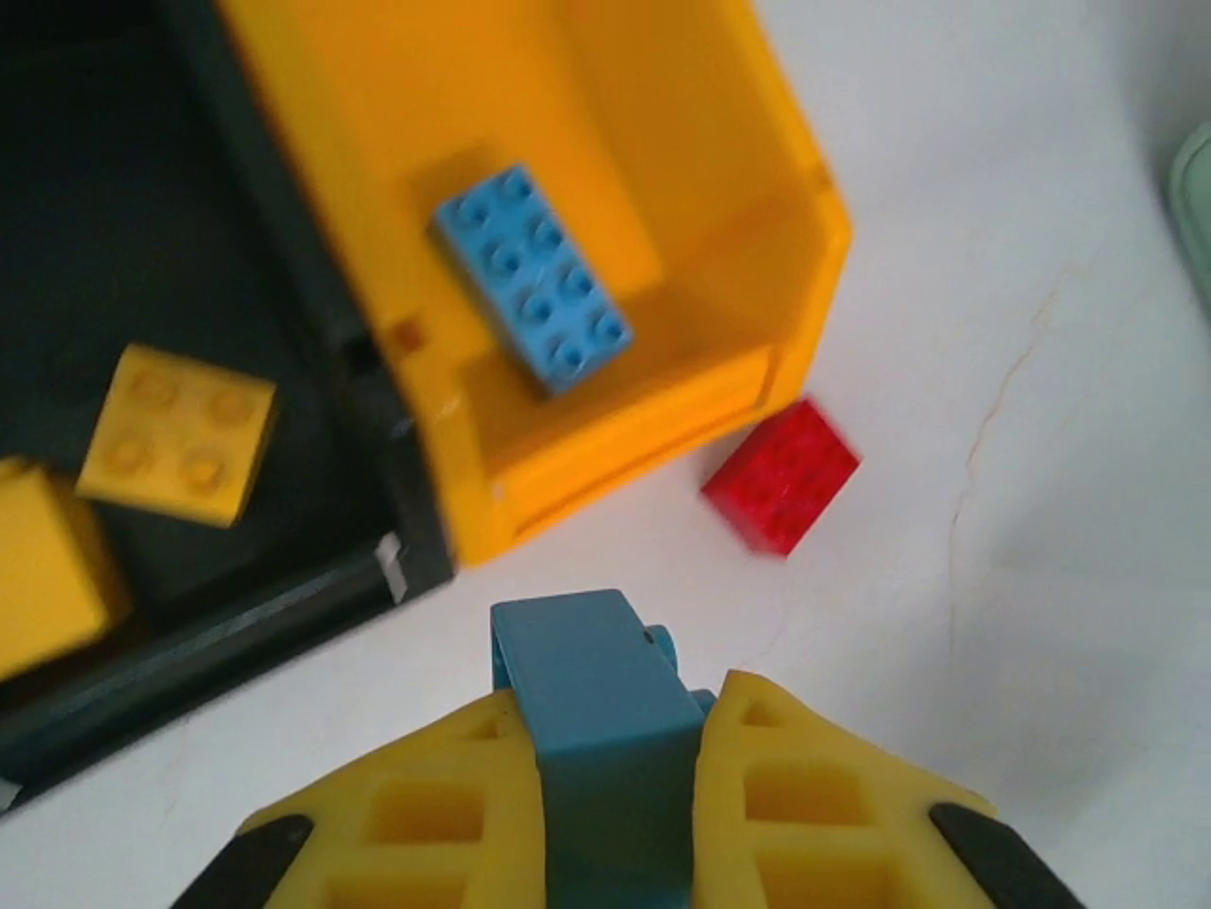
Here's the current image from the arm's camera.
Side to side, the width of the small blue brick at x=553, y=307 is about 3 centimeters.
The camera is separated from the yellow lego at x=182, y=427 by 16 centimeters.
The longest side of the small blue brick at x=553, y=307 is approximately 6 centimeters.
